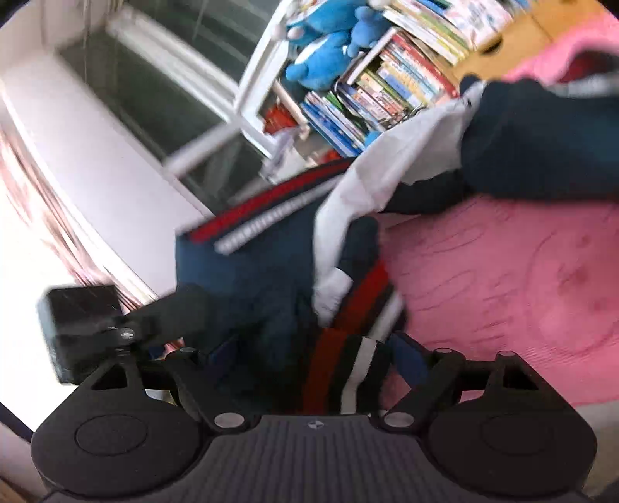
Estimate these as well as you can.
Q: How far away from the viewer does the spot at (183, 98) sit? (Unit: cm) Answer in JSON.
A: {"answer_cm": 108.3}
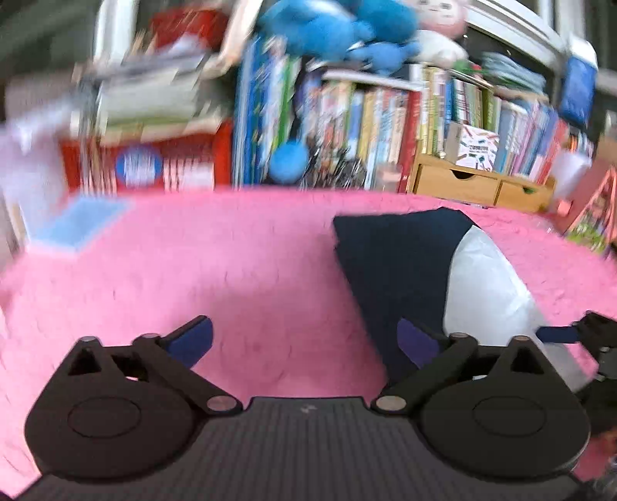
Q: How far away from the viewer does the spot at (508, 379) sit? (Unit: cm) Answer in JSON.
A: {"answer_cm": 5.8}
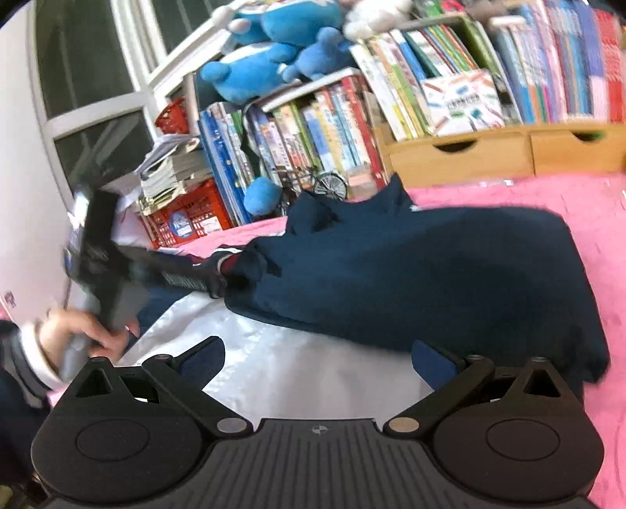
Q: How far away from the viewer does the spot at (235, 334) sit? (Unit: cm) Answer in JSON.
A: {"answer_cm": 26.6}
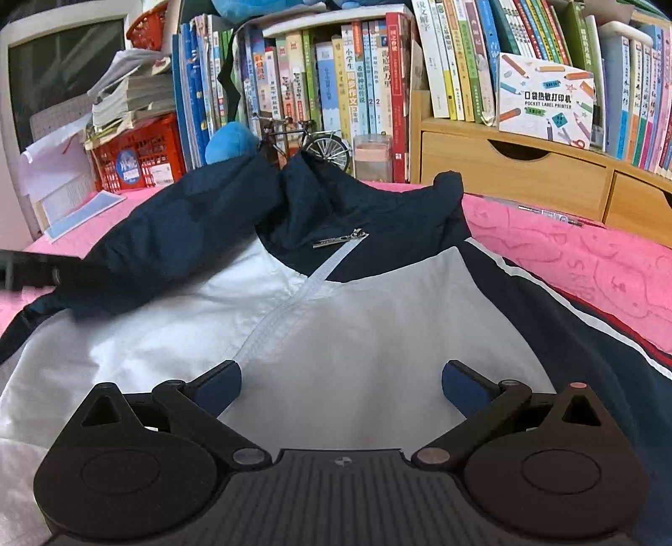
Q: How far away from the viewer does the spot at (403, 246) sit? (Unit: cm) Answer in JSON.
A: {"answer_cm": 22.7}
